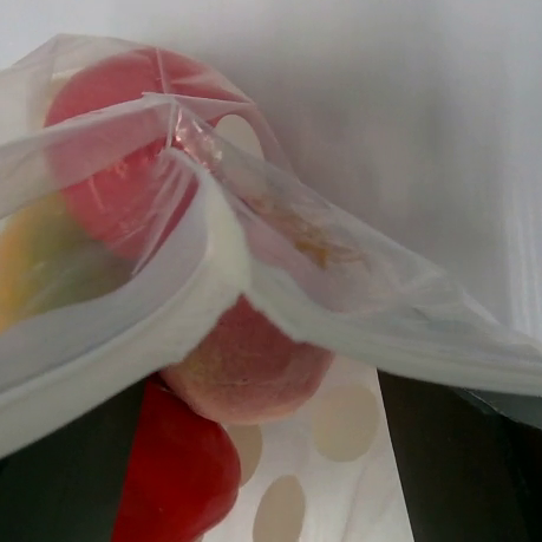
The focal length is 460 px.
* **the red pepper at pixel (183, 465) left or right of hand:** Left
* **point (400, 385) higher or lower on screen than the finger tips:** Lower
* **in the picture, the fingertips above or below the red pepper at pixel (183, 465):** Above
